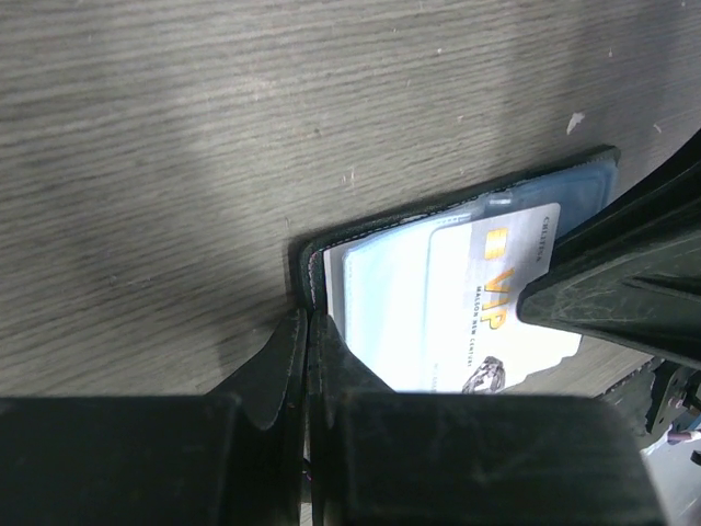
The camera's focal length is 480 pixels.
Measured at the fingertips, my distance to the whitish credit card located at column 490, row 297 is 3.0 inches.
